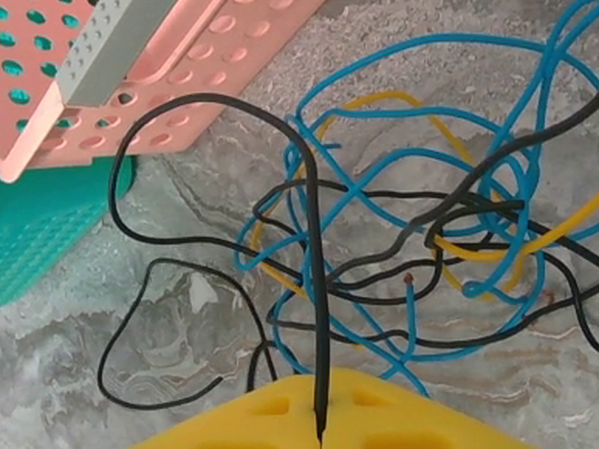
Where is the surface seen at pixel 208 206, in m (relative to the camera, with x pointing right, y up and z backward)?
(-0.041, 0.008, -0.275)

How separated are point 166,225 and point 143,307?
0.169ft

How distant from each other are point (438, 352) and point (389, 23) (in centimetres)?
10.7

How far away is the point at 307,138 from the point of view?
22.5 cm

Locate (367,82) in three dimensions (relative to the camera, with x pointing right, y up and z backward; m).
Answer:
(0.023, 0.048, -0.203)

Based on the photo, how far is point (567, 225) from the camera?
0.151 m

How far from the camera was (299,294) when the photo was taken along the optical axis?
23.5cm

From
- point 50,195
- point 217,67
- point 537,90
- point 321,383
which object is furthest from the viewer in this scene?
point 50,195

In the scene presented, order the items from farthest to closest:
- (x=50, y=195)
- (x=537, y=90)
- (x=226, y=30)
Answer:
(x=50, y=195) → (x=226, y=30) → (x=537, y=90)

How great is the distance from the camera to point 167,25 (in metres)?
0.177

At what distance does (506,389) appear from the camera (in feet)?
0.577

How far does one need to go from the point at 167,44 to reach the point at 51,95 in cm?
4.0

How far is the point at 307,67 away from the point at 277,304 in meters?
0.094

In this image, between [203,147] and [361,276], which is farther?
[203,147]

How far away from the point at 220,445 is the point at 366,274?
0.140 metres

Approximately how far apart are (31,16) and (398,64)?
6.99 inches

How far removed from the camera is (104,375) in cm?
36.1

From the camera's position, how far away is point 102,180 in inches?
11.76

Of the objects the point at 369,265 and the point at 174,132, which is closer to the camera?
the point at 369,265

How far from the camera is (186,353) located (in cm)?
29.6

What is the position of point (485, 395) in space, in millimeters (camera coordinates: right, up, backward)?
(55, -50, -181)

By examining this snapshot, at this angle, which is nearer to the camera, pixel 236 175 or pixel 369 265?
pixel 369 265

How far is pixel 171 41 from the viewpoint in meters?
0.187
